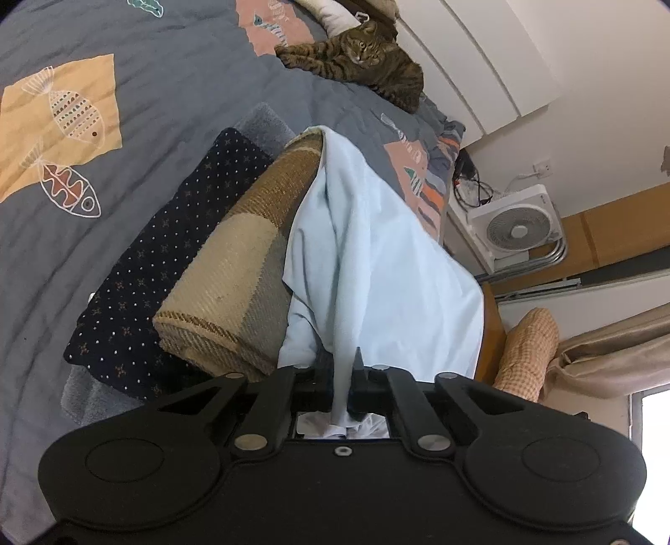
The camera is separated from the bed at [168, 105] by 33 cm.
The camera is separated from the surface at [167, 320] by 13 cm.
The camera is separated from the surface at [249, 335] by 14 cm.
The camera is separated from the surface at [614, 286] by 89 cm.
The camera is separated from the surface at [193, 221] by 19 cm.
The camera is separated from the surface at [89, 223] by 24 cm.
